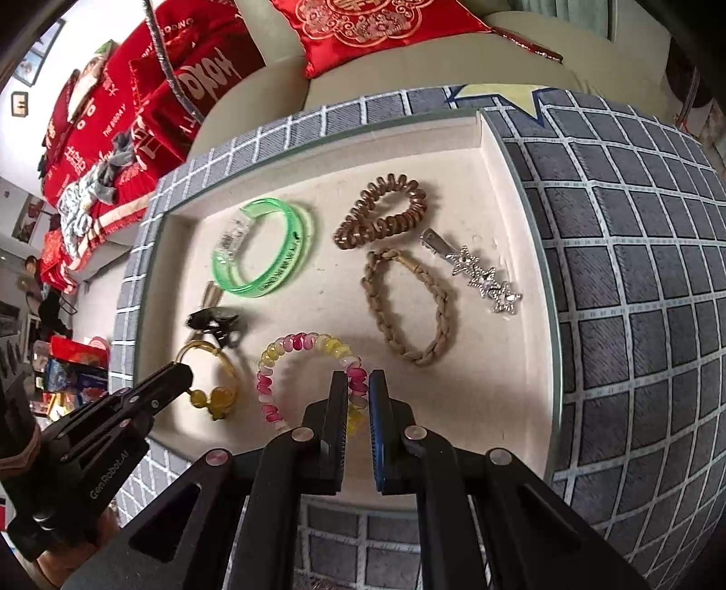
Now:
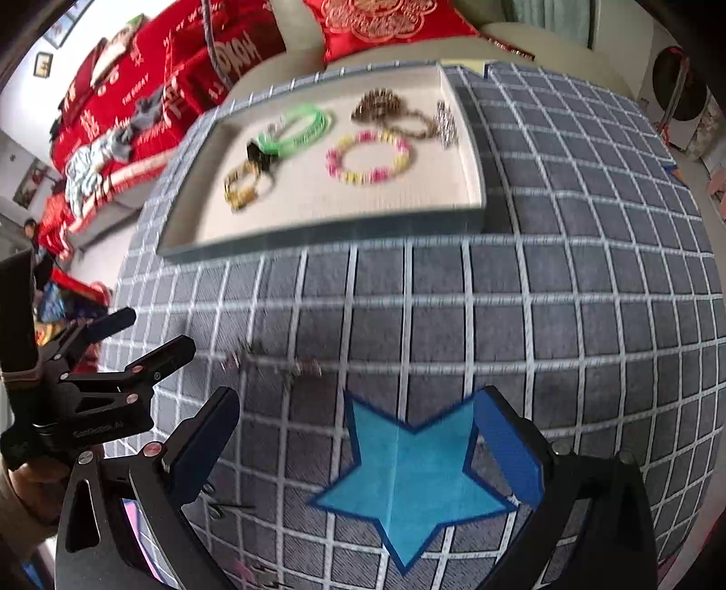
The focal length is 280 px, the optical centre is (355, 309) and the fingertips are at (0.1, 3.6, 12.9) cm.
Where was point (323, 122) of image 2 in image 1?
[299, 236]
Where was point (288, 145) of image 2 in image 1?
[253, 293]
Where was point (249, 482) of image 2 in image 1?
out of view
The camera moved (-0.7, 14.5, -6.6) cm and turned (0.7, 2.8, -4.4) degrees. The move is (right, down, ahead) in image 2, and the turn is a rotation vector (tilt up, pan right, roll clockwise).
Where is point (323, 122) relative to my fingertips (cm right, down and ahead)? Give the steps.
In image 1: (299, 236)
Lens distortion: too large to triangulate
Depth ≈ 23.9 cm
Right of the camera ≈ -3.3 cm
Down from the camera ≈ -19.2 cm
From the fingertips = (right, down, depth) - fingertips = (-3.3, -19.2, 23.9) - (0.1, 3.6, 12.9) = (-3.4, -22.8, 11.0) cm
Would closing now pinch that exact spot? no
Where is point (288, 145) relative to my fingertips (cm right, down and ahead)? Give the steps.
In image 1: (253, 293)
Lens distortion: too large to triangulate
Depth ≈ 23.6 cm
Right of the camera ≈ -6.6 cm
Down from the camera ≈ -16.1 cm
From the fingertips = (right, down, depth) - fingertips = (-6.6, -16.1, 23.6) - (0.1, 3.6, 12.9) = (-6.7, -19.7, 10.7) cm
Would closing now pinch that exact spot? no
